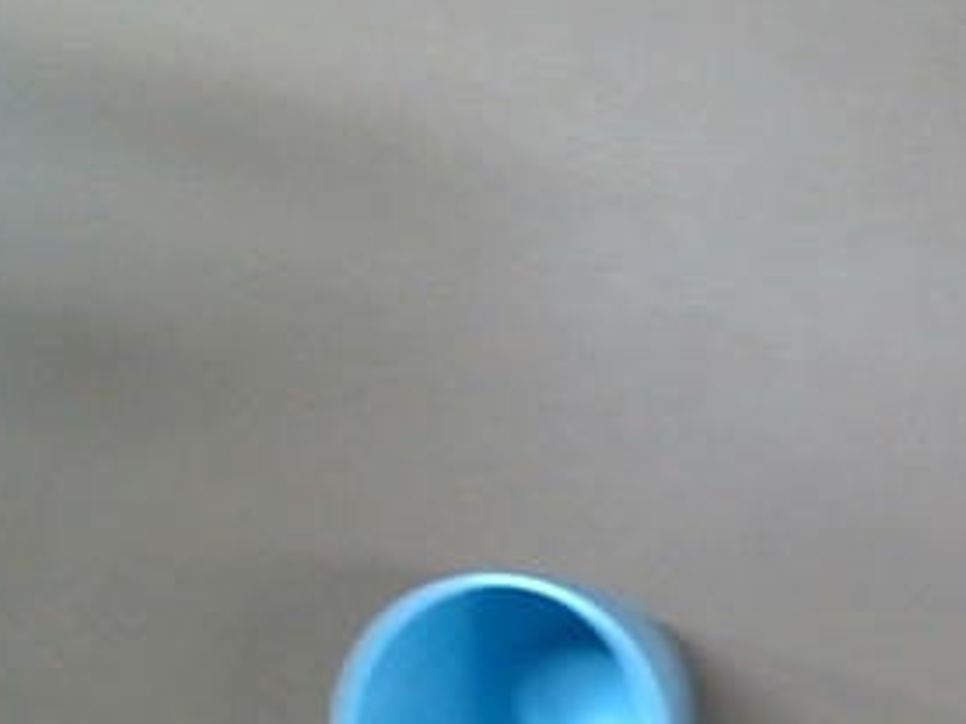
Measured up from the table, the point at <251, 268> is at 0.0 inches.
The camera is 16.0 inches above the table.
